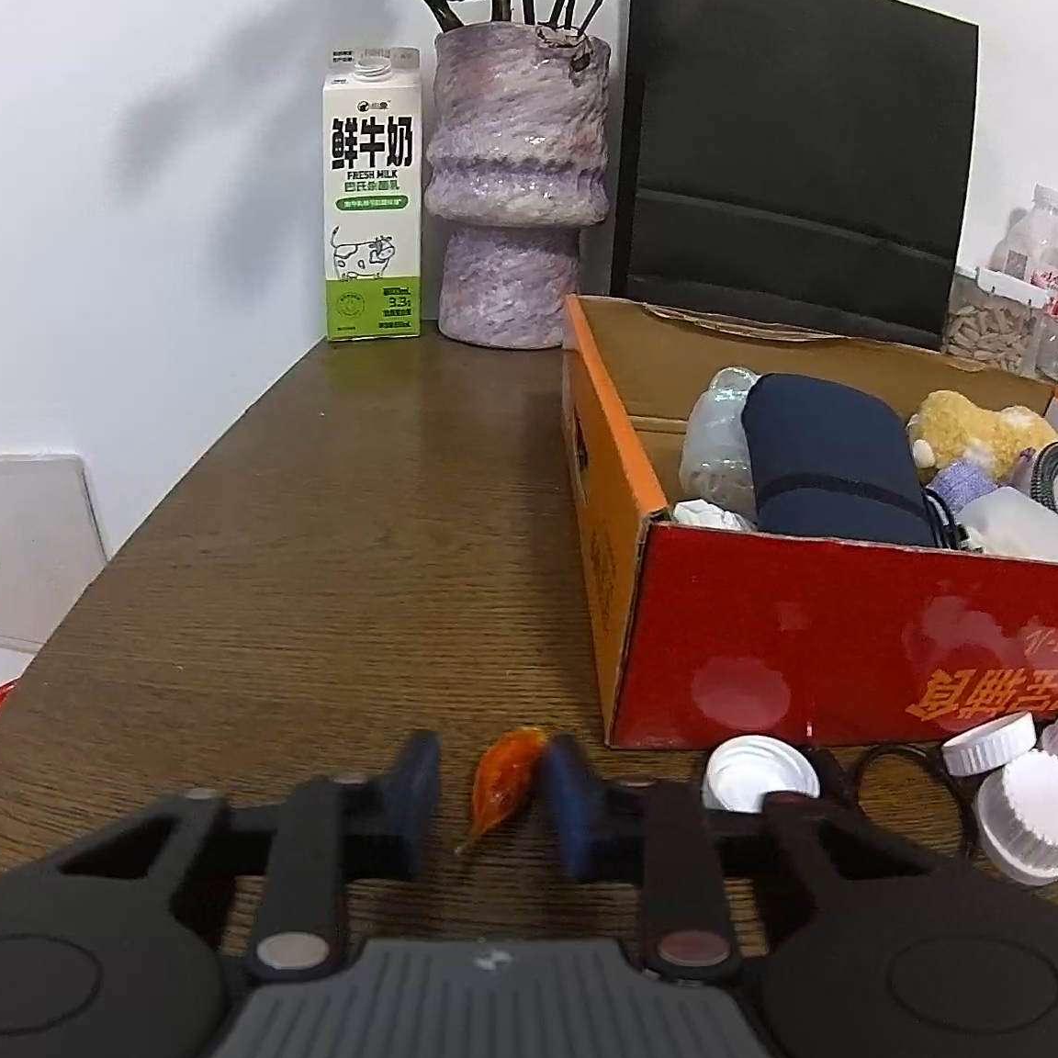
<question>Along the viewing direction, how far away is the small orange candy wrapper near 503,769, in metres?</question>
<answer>Approx. 0.164m.</answer>
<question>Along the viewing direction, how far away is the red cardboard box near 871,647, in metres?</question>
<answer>Approx. 0.151m.</answer>
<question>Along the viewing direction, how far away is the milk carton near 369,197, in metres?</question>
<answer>Approx. 0.434m.</answer>
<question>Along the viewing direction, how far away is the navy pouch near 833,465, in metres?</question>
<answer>Approx. 0.214m.</answer>
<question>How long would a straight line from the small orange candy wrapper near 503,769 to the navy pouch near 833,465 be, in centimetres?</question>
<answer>Approx. 15.1cm.</answer>
